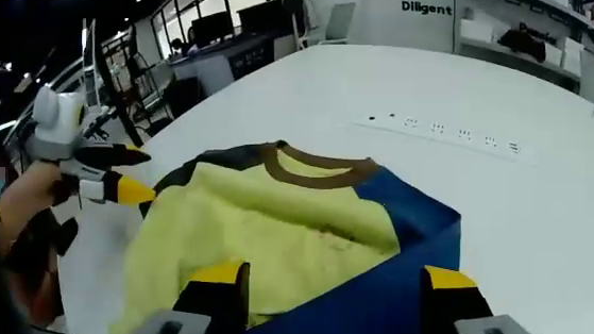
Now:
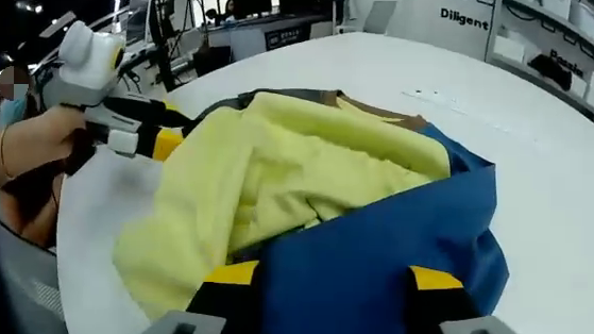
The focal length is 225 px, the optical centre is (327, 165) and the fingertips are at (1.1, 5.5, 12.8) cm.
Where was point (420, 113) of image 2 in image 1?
[370, 154]
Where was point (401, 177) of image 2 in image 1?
[343, 253]
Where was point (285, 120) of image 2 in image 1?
[225, 195]
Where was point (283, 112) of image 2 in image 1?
[220, 187]
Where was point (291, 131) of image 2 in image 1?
[231, 206]
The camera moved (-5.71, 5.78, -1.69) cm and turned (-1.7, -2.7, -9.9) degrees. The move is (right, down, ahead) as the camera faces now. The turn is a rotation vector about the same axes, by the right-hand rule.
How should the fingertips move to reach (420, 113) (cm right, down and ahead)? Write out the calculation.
Match in image 1: (370, 154)
Lens distortion: too large to triangulate
Depth ≈ 29.2 cm
Right of the camera ≈ 13.0 cm
Down from the camera ≈ -7.4 cm
Offset = (right, down, depth) − fingertips = (13.0, -7.4, 29.2) − (1.1, 5.5, 12.8) = (11.9, -12.9, 16.4) cm
Between the fingers? no
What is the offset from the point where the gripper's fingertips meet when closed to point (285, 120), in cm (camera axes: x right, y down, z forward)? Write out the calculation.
Match in image 1: (225, 195)
Lens distortion: too large to triangulate
Depth ≈ 25.2 cm
Right of the camera ≈ -4.9 cm
Down from the camera ≈ -5.1 cm
Offset = (right, down, depth) − fingertips = (-4.9, -5.1, 25.2) − (1.1, 5.5, 12.8) = (-6.0, -10.6, 12.4) cm
Between the fingers? no
